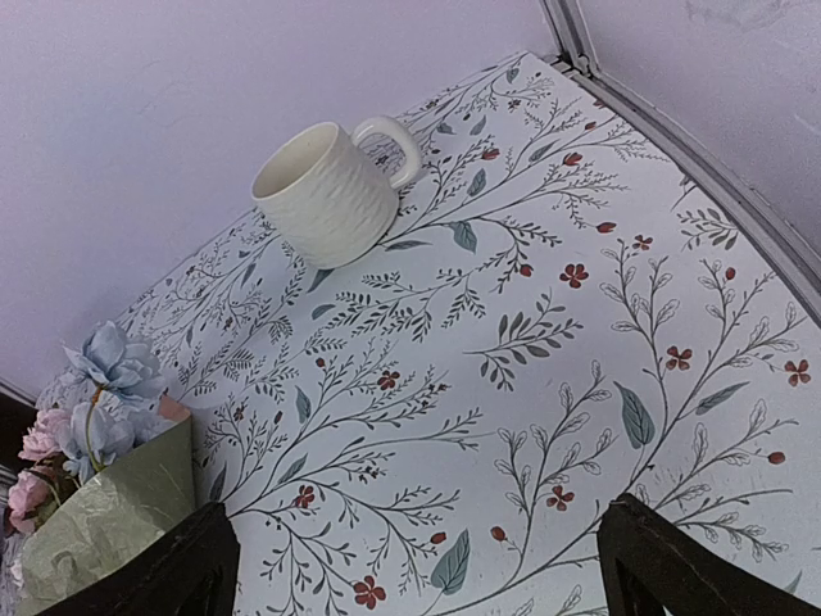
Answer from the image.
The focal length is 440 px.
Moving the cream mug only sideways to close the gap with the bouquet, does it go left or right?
left
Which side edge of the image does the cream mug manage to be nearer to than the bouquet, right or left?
right
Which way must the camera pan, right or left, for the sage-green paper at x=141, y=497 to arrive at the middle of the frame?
left
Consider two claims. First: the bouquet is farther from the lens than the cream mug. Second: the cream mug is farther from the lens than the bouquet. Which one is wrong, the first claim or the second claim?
the first claim
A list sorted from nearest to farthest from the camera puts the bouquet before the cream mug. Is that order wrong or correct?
correct
